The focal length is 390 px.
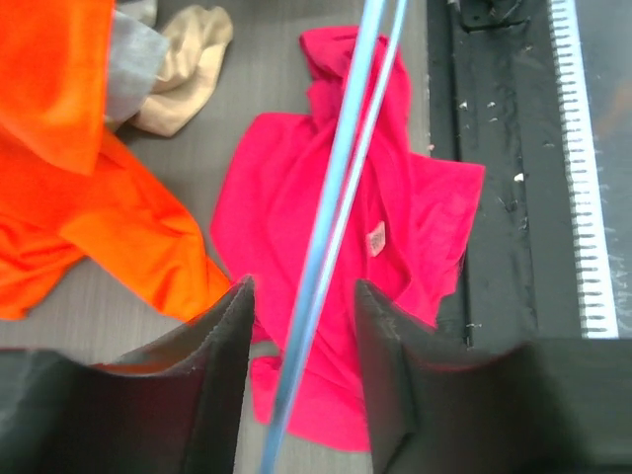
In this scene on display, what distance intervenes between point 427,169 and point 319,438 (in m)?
0.289

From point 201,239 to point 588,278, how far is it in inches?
15.38

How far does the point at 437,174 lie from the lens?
1.315 feet

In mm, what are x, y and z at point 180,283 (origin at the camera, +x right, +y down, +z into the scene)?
(-146, 48, 414)

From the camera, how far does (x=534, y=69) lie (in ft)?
1.352

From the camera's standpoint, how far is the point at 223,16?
0.493 meters

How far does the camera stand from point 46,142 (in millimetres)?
239

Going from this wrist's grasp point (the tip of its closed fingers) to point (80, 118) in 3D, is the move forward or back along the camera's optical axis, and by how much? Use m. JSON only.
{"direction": "forward", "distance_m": 0.089}

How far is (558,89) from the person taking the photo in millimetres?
404

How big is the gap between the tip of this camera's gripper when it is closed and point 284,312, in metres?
0.231

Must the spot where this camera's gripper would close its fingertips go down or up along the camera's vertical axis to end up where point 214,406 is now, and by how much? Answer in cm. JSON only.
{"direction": "down", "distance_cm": 1.9}

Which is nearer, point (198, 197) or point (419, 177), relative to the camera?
point (419, 177)

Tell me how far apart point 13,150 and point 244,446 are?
342 mm

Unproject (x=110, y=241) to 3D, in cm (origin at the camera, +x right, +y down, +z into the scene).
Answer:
(-21.9, 0.2, 40.8)

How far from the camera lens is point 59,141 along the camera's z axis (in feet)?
0.792

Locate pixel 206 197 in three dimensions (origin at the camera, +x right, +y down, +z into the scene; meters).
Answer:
(-0.130, -0.049, 0.459)

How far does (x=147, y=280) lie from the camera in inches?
16.06

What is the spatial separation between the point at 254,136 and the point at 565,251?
0.344 m

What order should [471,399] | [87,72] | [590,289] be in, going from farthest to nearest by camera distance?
[590,289] → [87,72] → [471,399]

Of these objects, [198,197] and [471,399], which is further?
[198,197]

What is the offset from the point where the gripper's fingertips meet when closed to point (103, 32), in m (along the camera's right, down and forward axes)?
(-0.126, -0.144, 0.083)

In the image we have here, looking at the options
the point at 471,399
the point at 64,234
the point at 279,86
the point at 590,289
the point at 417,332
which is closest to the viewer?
the point at 471,399

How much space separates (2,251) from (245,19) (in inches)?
16.09

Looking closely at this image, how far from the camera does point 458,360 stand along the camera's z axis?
0.073m

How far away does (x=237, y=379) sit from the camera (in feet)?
0.374

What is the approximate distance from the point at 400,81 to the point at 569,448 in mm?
412

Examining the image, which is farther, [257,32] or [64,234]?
[257,32]
